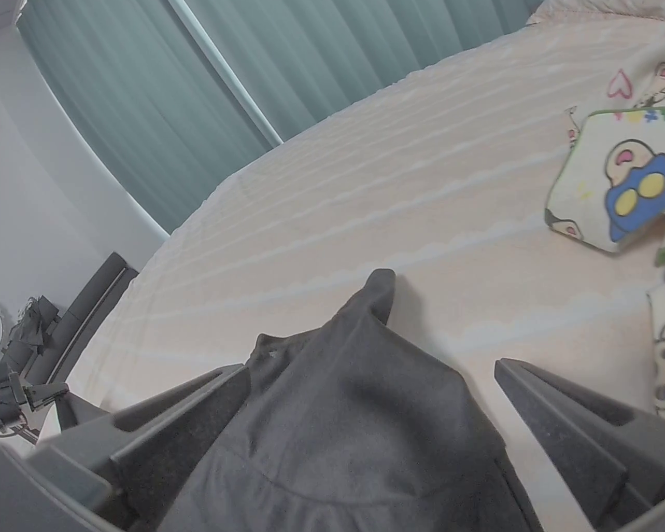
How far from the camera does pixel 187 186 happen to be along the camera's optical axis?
1.864 metres

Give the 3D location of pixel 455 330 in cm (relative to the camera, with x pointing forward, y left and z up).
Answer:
(14.8, -7.2, -4.0)

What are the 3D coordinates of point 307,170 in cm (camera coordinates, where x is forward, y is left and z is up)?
(55.6, 5.7, 20.4)

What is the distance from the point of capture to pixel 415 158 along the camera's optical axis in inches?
12.45

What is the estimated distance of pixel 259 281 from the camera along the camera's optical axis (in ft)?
1.092

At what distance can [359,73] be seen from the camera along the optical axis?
42.07 inches

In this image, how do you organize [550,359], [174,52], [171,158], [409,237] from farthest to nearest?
[171,158] > [174,52] > [409,237] > [550,359]

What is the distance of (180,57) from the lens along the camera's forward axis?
1135 mm

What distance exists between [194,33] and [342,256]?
1.581m

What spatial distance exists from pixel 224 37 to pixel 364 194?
1.398 m

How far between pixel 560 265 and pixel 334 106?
4.481 feet

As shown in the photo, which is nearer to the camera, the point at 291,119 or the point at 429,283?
the point at 429,283

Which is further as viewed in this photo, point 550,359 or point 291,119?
point 291,119

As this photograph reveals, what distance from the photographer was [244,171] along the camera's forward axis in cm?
113.8

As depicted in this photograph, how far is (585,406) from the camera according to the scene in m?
0.048

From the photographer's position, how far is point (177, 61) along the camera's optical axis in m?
1.154

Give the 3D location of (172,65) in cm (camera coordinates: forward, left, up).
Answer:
(117.4, 95.8, 110.3)

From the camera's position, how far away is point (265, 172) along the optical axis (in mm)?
832

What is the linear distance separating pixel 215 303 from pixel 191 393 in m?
0.314

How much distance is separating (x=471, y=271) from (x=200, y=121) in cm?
178.1

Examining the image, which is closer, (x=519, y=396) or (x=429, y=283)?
(x=519, y=396)

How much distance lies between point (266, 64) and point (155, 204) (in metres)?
1.621

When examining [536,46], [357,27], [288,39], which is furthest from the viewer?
[288,39]
